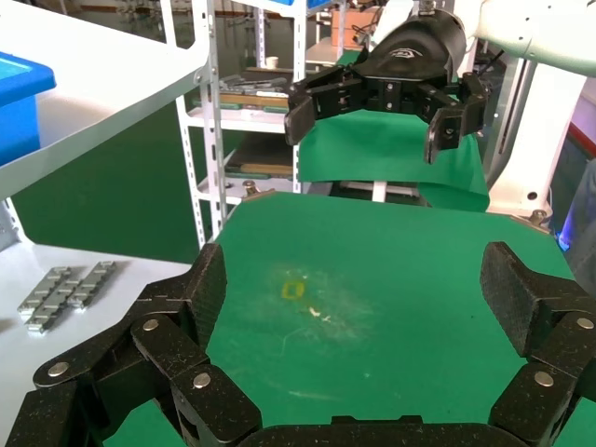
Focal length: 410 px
the point at (163,232) observed depth: 1.9 m
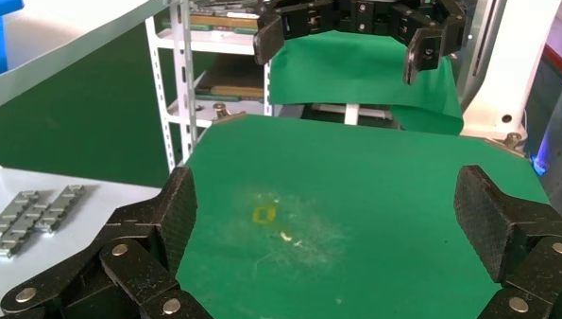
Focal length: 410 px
the point at (252,119) observed depth: 0.8 m
